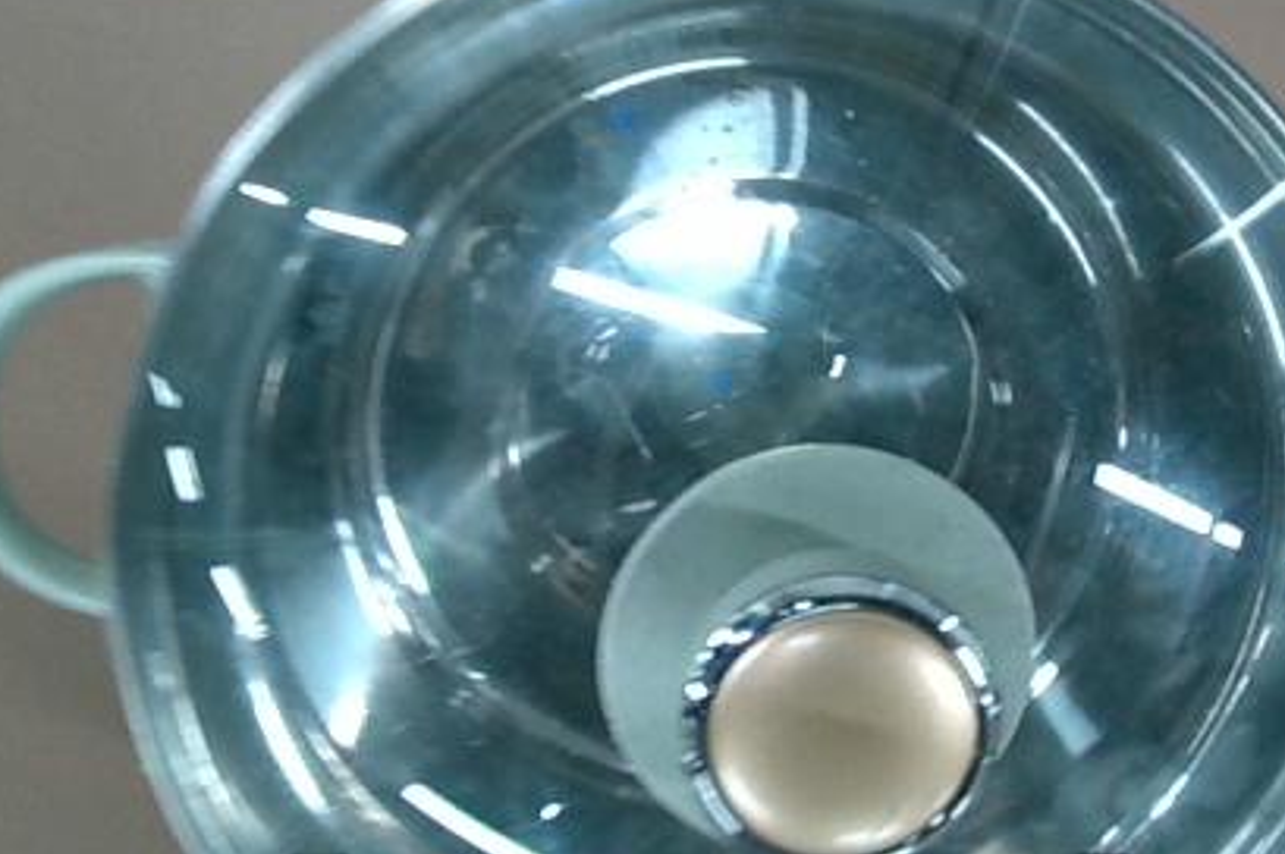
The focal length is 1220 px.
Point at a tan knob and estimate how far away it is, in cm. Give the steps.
Position in the image: (840, 723)
Edge pixels: (721, 795), (962, 675)
Size in pixels = sqrt((962 - 721)**2 + (795 - 675)**2) = 269 px
Physical size ~ 3.7 cm
Distance from the camera = focal length * physical size / size in pixels = 1220 * 3.7 / 269 = 16.8 cm
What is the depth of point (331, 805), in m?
0.232
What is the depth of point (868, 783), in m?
0.166
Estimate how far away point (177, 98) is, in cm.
31.7
